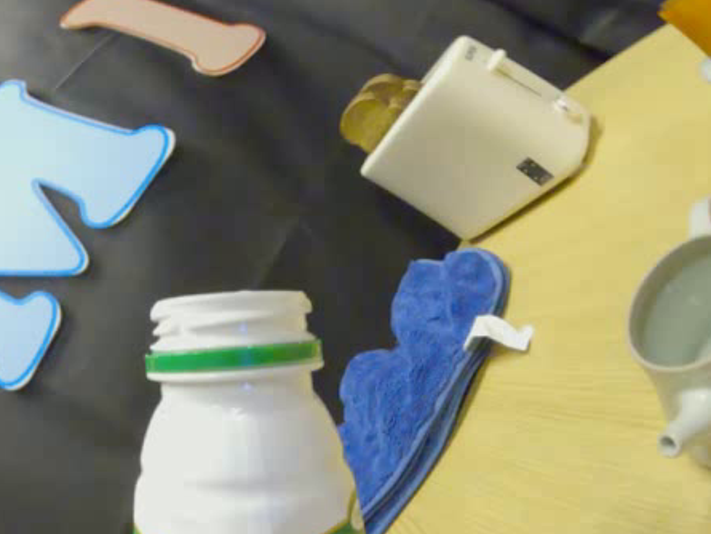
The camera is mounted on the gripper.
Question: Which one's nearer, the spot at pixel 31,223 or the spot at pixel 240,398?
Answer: The spot at pixel 240,398 is closest.

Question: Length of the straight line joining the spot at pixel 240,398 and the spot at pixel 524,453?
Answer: That's roughly 26.9 cm.

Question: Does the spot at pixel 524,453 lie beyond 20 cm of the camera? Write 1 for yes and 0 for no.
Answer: 1

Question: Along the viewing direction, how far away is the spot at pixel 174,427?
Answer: Estimated at 9.2 cm.

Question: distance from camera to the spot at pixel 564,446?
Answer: About 27.5 cm.

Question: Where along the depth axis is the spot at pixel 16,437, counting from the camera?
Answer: Close to 42.4 cm.

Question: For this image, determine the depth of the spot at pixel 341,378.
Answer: The camera is 54.1 cm from the spot at pixel 341,378.

